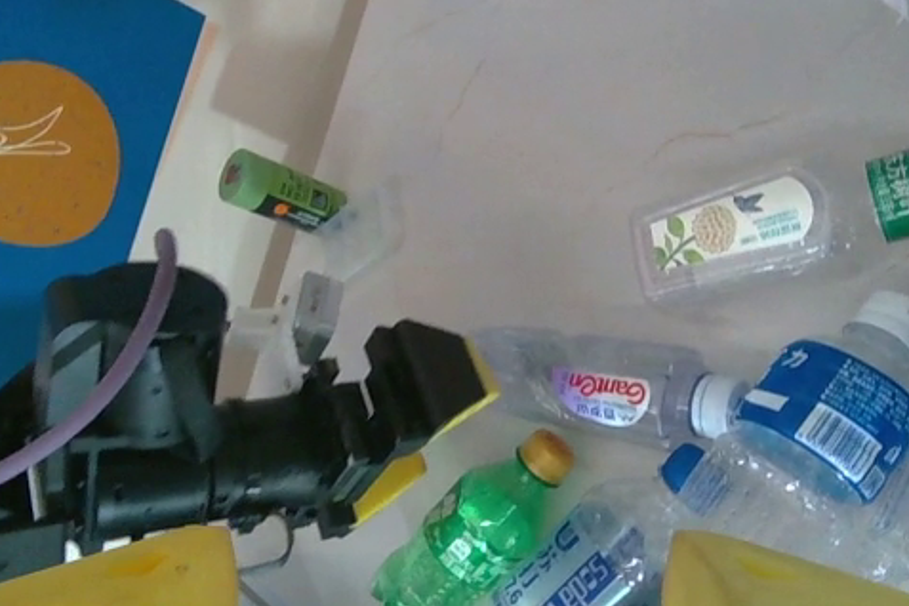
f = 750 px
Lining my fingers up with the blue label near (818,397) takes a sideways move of 15.2 centimetres to the right.
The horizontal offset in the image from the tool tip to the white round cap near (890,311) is 19.5 centimetres to the right.
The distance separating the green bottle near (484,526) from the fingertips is 35.0 centimetres.
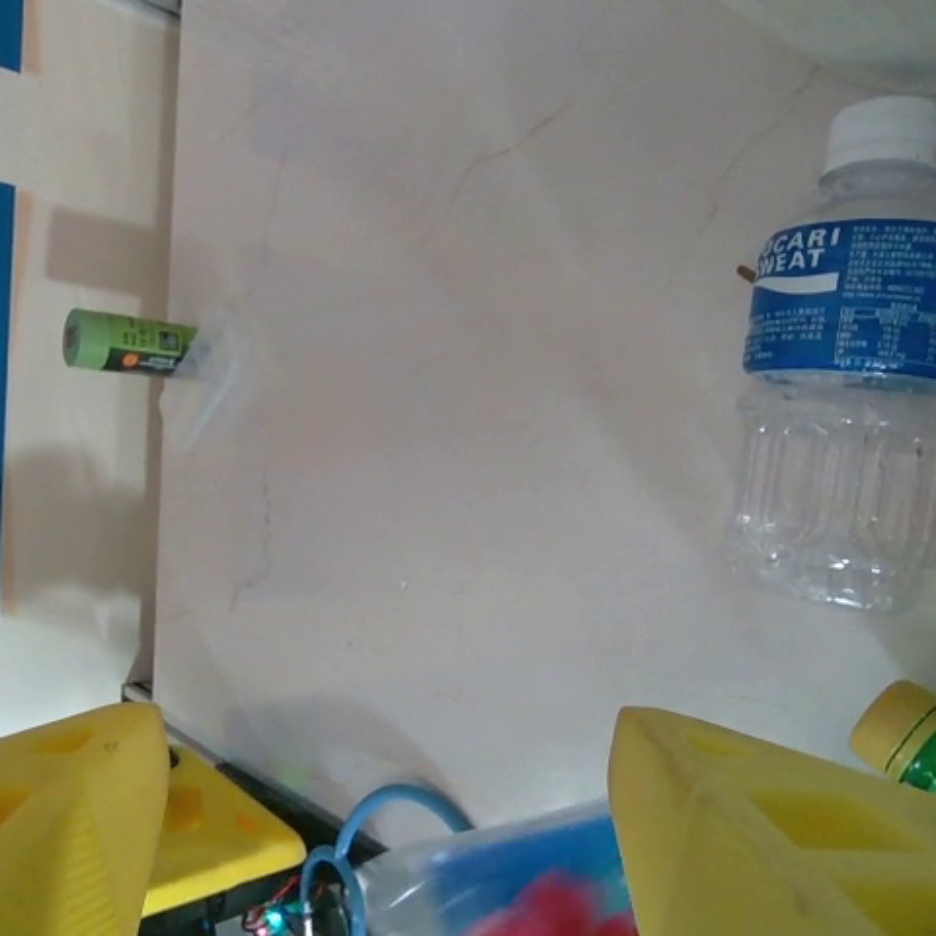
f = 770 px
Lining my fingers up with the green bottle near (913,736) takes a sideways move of 15.7 centimetres to the right.
